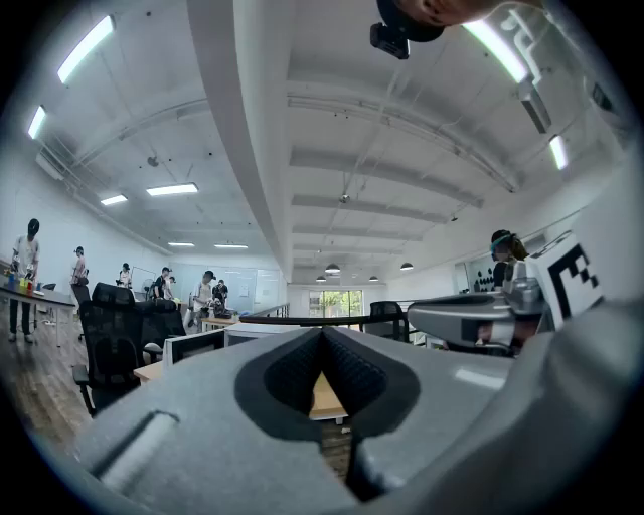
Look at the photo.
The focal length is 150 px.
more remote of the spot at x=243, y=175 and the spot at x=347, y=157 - The spot at x=347, y=157.
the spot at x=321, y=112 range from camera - 173 cm.
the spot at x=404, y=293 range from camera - 586 cm.
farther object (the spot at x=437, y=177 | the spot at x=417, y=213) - The spot at x=417, y=213.
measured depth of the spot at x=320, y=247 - 594 cm.
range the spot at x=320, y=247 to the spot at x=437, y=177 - 443 cm.
